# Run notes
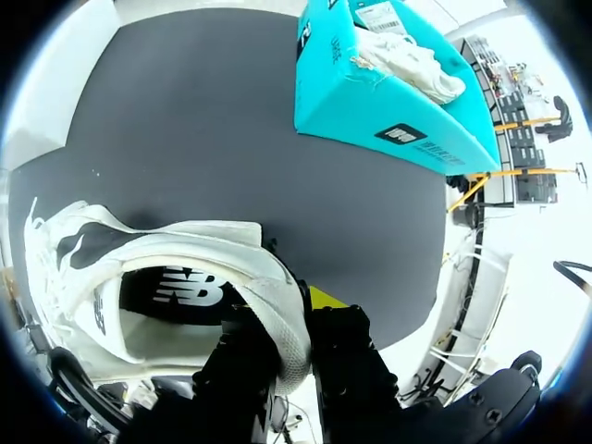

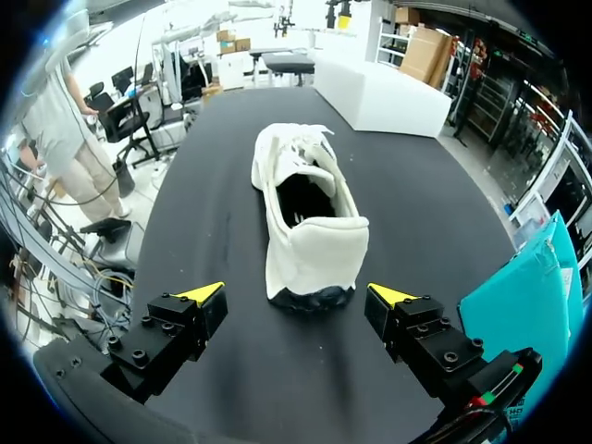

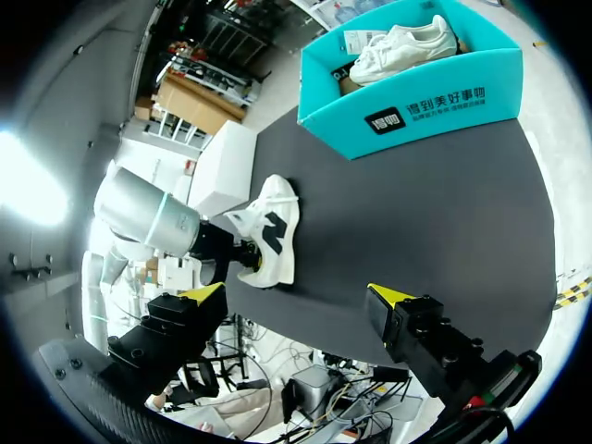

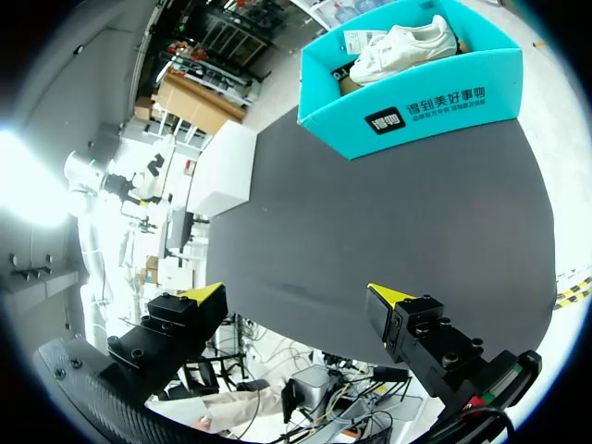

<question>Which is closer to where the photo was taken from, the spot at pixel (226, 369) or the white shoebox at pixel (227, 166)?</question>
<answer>the white shoebox at pixel (227, 166)</answer>
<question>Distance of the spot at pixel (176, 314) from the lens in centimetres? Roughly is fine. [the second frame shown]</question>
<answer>6 centimeters</answer>
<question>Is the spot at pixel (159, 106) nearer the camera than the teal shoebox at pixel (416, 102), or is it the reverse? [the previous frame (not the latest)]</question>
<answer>the teal shoebox at pixel (416, 102)</answer>
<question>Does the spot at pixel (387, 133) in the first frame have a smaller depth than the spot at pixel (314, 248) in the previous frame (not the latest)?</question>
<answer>yes</answer>
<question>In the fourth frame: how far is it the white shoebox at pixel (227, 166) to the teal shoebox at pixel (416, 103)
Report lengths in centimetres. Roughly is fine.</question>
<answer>59 centimeters</answer>
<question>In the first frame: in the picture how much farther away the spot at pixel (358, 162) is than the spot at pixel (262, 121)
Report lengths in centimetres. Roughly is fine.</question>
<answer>5 centimeters</answer>
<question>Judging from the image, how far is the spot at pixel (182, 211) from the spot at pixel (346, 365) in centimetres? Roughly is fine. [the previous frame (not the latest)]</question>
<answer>113 centimeters</answer>
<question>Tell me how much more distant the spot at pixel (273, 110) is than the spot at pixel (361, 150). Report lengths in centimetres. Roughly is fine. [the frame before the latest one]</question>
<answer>200 centimeters</answer>
